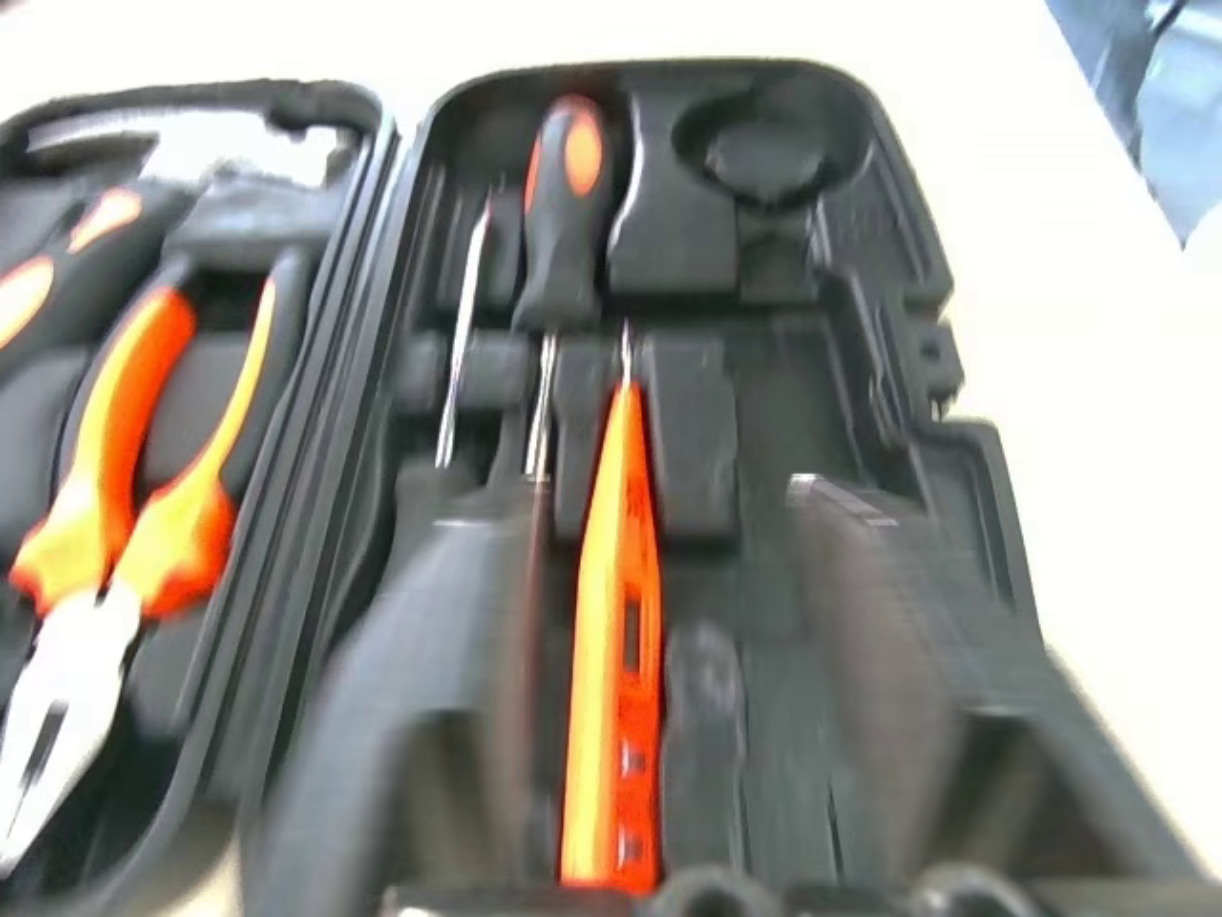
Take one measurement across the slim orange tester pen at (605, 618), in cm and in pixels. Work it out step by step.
Actual size: about 1.7 cm
Endpoints: (575, 618), (661, 619)
Size in pixels = sqrt((661 - 575)^2 + (619 - 618)^2) = 86 px
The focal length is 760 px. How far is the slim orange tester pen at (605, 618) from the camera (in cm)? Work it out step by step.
Depth = focal length * actual size / size in pixels = 760 * 1.7 / 86 = 15.0 cm
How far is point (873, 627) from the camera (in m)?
0.075
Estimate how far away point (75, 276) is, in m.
0.201
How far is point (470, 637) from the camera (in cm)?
7.5
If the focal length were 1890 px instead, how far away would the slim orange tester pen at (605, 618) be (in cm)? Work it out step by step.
Depth = focal length * actual size / size in pixels = 1890 * 1.7 / 86 = 37.4 cm
